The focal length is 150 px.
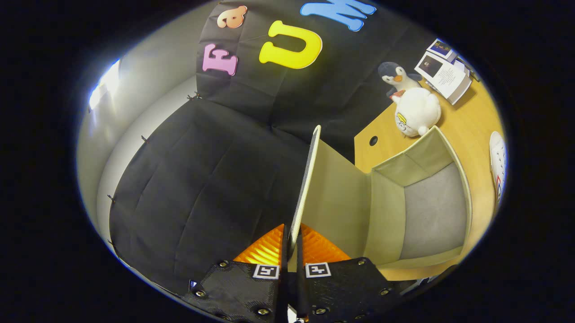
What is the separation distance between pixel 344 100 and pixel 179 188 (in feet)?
3.558

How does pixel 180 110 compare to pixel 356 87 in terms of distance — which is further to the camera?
pixel 180 110

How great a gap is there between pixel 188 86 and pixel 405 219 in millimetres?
3132

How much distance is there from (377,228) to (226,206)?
734 millimetres

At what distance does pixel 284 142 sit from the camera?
1037mm

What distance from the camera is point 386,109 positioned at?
57.4 centimetres

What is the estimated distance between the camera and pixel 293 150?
1036 mm

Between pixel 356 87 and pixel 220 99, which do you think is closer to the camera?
pixel 356 87

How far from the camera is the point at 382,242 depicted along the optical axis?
0.709ft

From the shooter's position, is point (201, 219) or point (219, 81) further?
point (219, 81)

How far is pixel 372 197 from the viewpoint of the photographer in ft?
0.862

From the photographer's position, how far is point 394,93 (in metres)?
0.370

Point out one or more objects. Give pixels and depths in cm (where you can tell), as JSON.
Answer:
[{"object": "box", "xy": [386, 211], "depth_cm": 25.9}, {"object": "white plush toy", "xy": [417, 112]}, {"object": "wooden table", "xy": [466, 130]}, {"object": "penguin toy", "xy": [397, 79], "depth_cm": 30.1}, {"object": "white shoe", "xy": [498, 165]}]

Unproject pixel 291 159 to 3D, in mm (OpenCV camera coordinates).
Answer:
(1, -57, 1005)

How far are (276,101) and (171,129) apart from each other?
2.609ft

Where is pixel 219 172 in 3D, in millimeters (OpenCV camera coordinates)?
(-425, 35, 797)

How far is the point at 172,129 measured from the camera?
769mm

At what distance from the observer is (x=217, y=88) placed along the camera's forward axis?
862 millimetres
